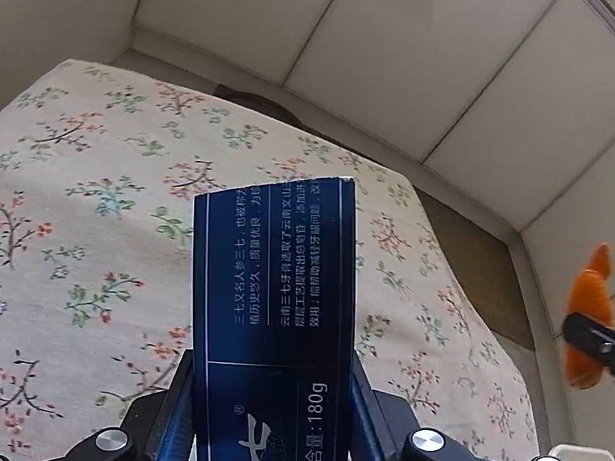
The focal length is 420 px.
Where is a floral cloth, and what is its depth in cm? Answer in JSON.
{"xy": [15, 298], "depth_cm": 21.6}
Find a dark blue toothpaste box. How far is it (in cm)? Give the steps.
Location: (274, 250)
Edges: (195, 371), (350, 371)
Size in pixels = 350 − 195 = 155 px
Actual size ≈ 3.9 cm
Distance = focal length × actual size ÷ size in pixels = 420 × 3.9 ÷ 155 = 10.6 cm
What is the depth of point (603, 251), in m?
0.188
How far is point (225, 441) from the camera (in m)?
0.100
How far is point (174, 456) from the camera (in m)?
0.080
